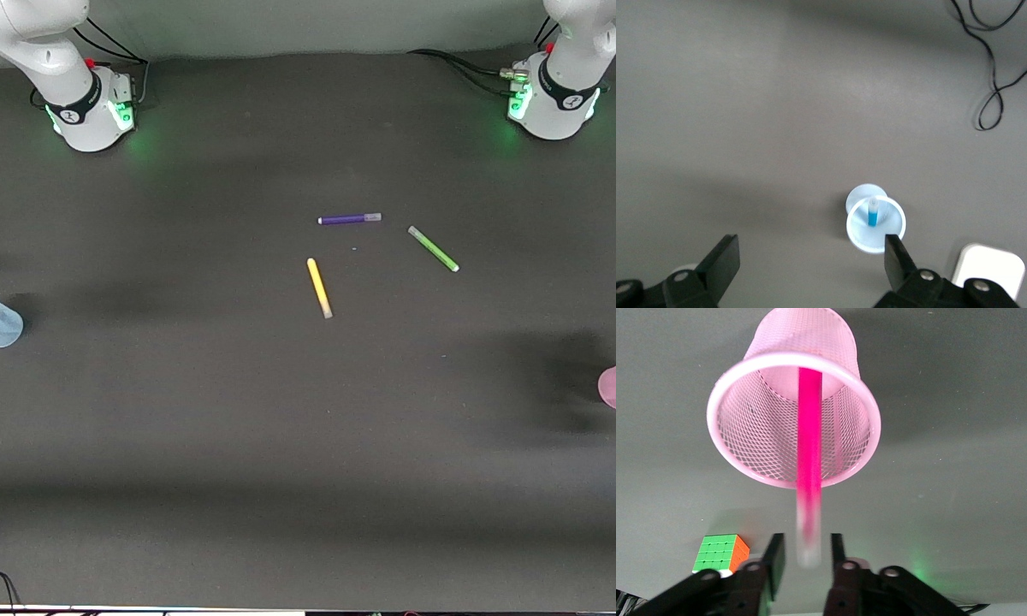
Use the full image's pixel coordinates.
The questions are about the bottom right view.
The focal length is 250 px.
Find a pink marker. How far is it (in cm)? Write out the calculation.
Position in the image: (808, 436)
Edges: (797, 467), (821, 467)
Size in the image = 821 − 797 = 24 px
Physical size ≈ 1.2 cm
Depth = focal length × physical size / size in the image = 250 × 1.2 / 24 = 12.5 cm
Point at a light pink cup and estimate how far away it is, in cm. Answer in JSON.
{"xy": [731, 431], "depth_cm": 14.6}
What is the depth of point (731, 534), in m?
0.409
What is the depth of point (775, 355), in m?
0.093
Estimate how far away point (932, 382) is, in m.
0.211
